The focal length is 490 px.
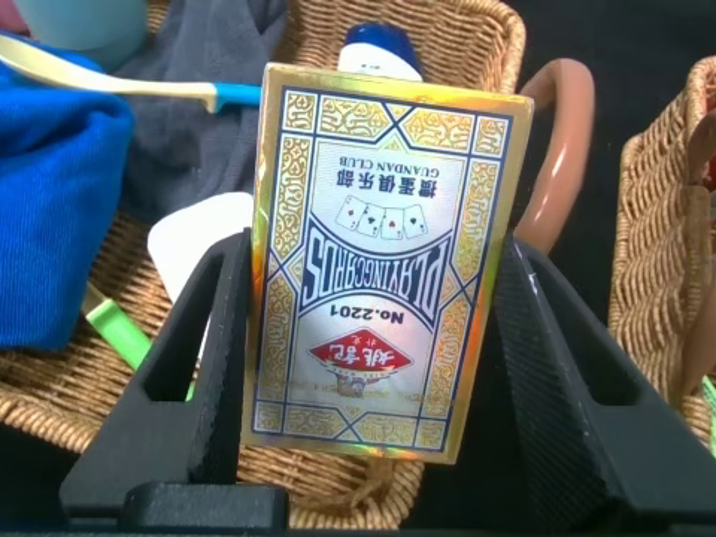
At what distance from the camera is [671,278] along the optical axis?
0.758ft

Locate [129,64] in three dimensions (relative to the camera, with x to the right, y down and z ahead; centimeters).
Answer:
(-13.7, -12.2, 28.3)

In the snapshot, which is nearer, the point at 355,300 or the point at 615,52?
the point at 355,300

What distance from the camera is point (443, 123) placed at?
0.12 meters

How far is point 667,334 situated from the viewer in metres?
0.22

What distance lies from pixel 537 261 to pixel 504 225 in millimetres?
12

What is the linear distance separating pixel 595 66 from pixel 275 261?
0.34 meters

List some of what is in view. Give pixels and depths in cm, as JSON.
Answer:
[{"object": "card box", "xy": [375, 261], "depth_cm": 12.4}]

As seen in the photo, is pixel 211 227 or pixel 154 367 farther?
pixel 211 227

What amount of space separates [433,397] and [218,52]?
22.4 cm

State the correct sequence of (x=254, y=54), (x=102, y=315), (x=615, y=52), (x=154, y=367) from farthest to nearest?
(x=615, y=52) → (x=254, y=54) → (x=102, y=315) → (x=154, y=367)

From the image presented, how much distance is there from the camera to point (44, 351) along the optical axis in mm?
218

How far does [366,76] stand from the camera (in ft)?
0.37

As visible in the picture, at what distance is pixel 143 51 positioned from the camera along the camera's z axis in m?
0.29

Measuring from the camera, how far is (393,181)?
11.9cm

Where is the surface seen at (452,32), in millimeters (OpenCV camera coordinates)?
(56, -142, 293)

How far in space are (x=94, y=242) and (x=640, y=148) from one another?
0.32 metres

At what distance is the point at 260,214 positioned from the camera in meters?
0.12
